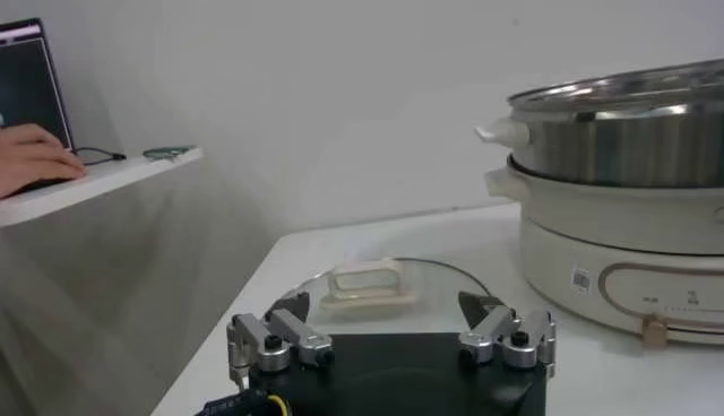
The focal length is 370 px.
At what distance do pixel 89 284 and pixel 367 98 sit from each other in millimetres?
768

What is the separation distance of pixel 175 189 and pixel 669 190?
800 mm

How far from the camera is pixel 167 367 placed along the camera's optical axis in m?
0.924

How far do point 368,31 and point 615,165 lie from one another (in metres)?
0.496

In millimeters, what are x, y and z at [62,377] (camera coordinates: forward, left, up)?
(955, 786, -429)

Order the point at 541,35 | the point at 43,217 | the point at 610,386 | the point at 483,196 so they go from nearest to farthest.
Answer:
the point at 610,386 → the point at 541,35 → the point at 483,196 → the point at 43,217

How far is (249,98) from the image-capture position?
707mm

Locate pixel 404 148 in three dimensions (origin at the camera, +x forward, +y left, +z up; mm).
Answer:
(717, -75, 121)

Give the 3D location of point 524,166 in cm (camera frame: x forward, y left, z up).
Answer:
(39.5, -16.9, 4.8)

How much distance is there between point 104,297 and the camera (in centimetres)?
87.0

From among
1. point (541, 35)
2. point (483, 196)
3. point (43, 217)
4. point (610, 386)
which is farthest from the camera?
point (43, 217)

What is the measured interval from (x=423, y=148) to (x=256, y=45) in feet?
1.189

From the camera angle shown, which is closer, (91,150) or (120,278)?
(91,150)

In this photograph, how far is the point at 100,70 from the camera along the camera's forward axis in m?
0.708

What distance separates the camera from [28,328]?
2.991 feet

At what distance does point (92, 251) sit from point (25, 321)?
29.3 centimetres

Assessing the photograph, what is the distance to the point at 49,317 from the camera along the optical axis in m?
0.896

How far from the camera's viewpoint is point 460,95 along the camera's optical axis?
67.8 centimetres

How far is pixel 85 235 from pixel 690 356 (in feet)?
3.403

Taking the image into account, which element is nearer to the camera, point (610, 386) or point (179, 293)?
point (610, 386)

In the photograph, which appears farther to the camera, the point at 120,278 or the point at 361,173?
the point at 120,278

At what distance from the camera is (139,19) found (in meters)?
0.674

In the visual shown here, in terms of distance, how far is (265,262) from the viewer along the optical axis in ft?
2.169
